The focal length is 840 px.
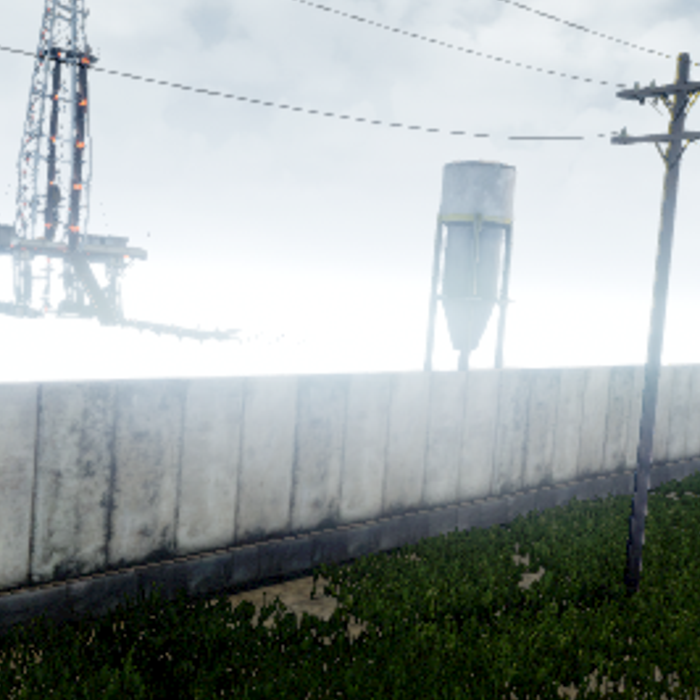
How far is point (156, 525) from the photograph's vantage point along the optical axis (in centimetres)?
1344

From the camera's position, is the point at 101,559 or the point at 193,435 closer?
the point at 101,559

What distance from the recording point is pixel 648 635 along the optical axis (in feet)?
45.5

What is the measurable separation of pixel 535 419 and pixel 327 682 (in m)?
10.7

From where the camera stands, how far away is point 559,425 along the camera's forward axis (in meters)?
21.5

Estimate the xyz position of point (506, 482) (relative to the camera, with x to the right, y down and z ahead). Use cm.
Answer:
(360, 314, 2015)

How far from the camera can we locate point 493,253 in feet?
159

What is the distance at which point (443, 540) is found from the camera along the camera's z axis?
18181 millimetres

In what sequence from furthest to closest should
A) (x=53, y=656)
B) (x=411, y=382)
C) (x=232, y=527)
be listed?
1. (x=411, y=382)
2. (x=232, y=527)
3. (x=53, y=656)

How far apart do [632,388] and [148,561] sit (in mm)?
15391

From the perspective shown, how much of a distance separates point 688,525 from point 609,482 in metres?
2.48

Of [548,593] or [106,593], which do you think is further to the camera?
[548,593]

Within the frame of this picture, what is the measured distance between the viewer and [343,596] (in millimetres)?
14680

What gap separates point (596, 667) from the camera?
1292cm

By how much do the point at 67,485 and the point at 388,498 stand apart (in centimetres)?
710

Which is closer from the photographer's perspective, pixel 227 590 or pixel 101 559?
pixel 101 559

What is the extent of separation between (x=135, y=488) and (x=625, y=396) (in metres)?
15.2

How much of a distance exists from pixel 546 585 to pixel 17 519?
929 cm

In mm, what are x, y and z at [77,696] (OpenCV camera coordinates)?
(-3335, 4211, 10175)

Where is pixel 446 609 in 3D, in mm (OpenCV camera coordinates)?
(1525, 4274, 14100)

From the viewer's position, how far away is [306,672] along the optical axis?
37.7 feet

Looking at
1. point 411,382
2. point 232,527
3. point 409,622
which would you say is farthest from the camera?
point 411,382

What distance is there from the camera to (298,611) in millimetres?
14241
